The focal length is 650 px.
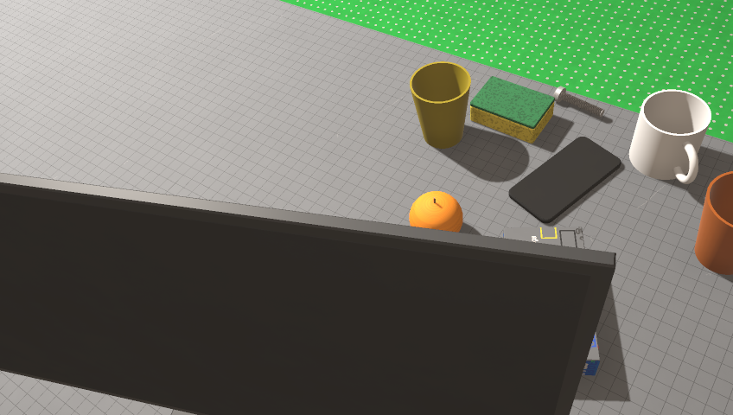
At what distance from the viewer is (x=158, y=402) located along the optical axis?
2.145ft

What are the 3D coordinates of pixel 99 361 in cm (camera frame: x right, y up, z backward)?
(-24.1, -14.0, -59.0)

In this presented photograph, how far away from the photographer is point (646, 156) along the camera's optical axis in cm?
84.6

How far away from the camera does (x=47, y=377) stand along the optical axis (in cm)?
68.7

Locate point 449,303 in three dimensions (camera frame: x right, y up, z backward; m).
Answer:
(0.043, -0.050, -0.339)

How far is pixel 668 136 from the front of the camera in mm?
800

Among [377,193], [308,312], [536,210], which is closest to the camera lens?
[308,312]

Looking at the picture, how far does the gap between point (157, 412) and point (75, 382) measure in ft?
0.383

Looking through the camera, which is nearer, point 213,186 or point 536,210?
point 536,210

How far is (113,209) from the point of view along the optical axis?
350mm

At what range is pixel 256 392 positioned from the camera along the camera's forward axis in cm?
54.7

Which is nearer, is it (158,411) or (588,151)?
(158,411)

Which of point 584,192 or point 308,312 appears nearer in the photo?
point 308,312

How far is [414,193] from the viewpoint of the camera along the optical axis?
0.903 metres

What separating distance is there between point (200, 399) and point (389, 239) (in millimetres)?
379

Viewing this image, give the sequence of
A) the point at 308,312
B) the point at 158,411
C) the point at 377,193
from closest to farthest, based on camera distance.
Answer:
the point at 308,312, the point at 158,411, the point at 377,193

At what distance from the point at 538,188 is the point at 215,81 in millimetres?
572

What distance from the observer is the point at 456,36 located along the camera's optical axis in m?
2.511

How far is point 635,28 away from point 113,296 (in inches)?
93.86

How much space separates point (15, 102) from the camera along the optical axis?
1.145 meters

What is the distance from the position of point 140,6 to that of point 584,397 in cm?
107.0

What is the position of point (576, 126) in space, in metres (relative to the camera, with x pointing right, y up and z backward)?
(0.301, 0.116, -0.938)

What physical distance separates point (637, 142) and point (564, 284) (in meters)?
0.626
